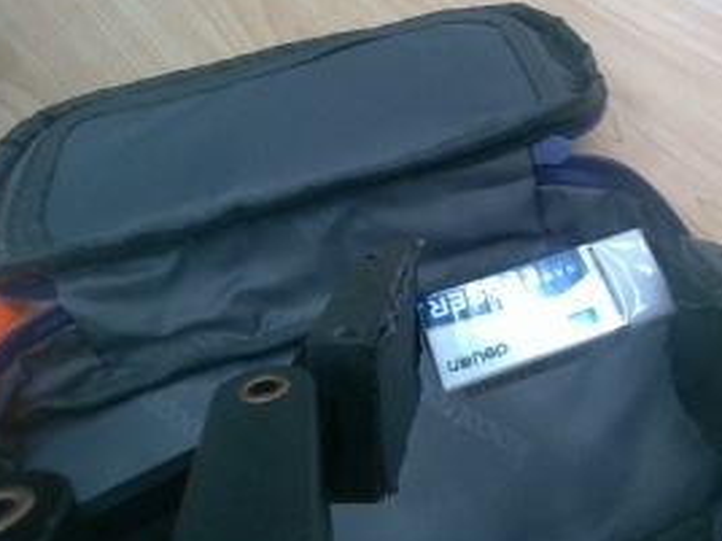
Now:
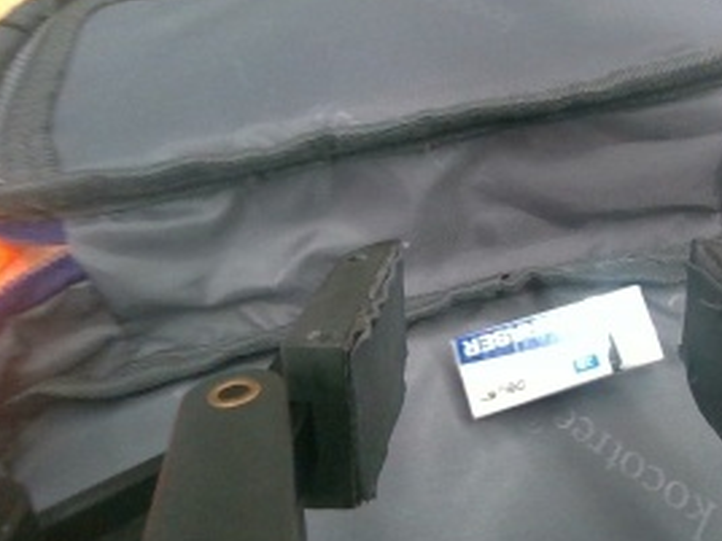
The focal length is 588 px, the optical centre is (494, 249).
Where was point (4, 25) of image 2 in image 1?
[5, 143]
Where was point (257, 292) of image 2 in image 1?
[200, 323]
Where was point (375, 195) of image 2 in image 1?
[282, 244]
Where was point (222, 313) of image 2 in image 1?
[174, 341]
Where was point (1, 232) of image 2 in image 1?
[8, 294]
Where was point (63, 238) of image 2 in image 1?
[56, 293]
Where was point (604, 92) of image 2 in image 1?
[436, 158]
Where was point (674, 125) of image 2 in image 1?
[494, 175]
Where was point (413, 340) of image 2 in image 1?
hidden
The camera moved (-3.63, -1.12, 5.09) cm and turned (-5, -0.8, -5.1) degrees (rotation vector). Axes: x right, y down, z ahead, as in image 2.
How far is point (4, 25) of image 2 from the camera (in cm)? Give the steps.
Same point in image 1: (5, 143)
Lens distortion: small
Corrected for the turn = (5, 143) rotated by (5, 0.8, 5.1) degrees = (21, 47)
Shift in y = 47 - 25 = 22 px
Pixels from centre = 47 - 249 = -202 px
Depth = (focal length * move down - pixels from centre * move ahead) / shift = (588 * (-1.12) - (-202) * 5.09) / 22 = (-658.56 - (-1028.18)) / 22 = 369.62 / 22 = 16.8 cm
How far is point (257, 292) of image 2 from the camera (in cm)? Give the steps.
Same point in image 1: (200, 323)
Lens distortion: small
Corrected for the turn = (200, 323) rotated by (5, 0.8, 5.1) degrees = (209, 245)
Shift in x = 209 - 257 = -48 px
Pixels from centre = 209 - 494 = -285 px
Depth = (focal length * move right - pixels from centre * move ahead) / shift = (588 * (-3.63) - (-285) * 5.09) / (-48) = (-2134.44 - (-1450.65)) / (-48) = -683.79 / (-48) = 14.2 cm
